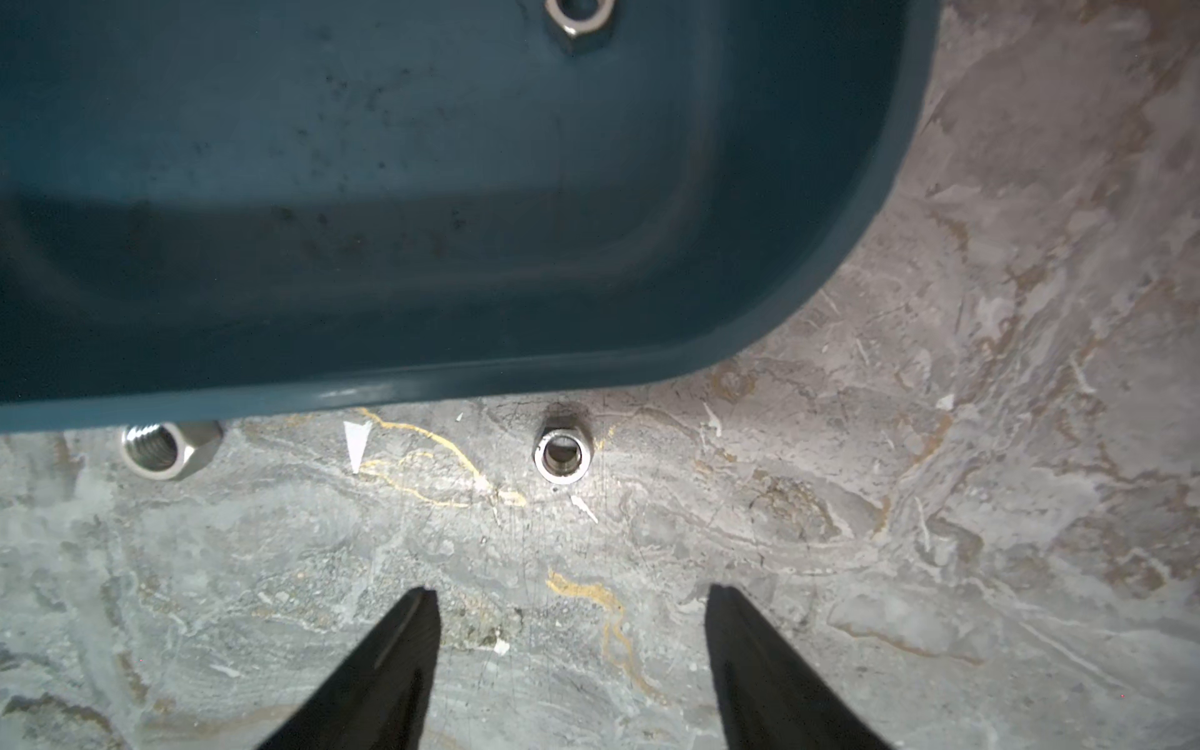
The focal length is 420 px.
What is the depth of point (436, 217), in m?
0.127
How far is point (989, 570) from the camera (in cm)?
16.0
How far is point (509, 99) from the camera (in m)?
0.121
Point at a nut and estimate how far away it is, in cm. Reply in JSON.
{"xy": [172, 449], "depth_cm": 14.6}
